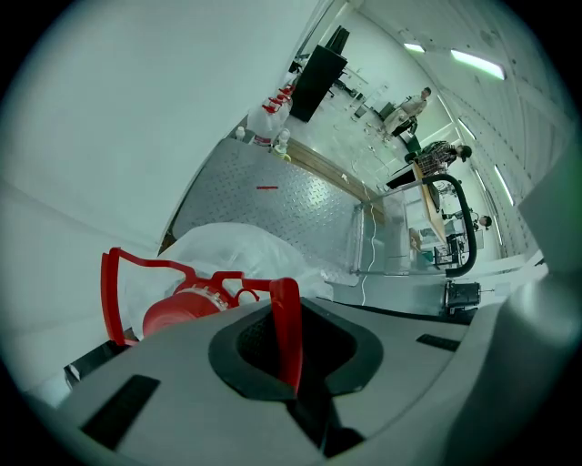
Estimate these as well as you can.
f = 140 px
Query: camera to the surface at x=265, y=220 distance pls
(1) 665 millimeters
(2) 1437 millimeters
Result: (1) 665 millimeters
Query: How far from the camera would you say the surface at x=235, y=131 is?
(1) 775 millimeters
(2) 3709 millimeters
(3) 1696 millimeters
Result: (1) 775 millimeters
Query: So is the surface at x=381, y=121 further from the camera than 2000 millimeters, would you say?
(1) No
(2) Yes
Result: (2) Yes
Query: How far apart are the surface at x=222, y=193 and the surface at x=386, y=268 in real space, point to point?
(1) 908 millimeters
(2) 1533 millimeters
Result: (1) 908 millimeters
